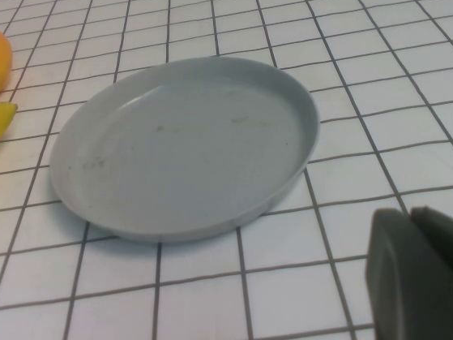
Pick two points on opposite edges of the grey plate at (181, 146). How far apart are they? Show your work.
True span: about 18.7 cm
Opposite edges: (51, 181), (318, 120)
Span in the image = sqrt((318 - 51)^2 + (181 - 120)^2) = 274 px
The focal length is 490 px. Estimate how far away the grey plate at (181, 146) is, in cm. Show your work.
Depth = focal length * true span / span in the image = 490 * 18.7 / 274 = 33.4 cm
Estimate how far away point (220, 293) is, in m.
0.266
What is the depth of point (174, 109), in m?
0.397
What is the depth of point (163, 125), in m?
0.384
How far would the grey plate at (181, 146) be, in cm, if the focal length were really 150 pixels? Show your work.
Depth = focal length * true span / span in the image = 150 * 18.7 / 274 = 10.2 cm
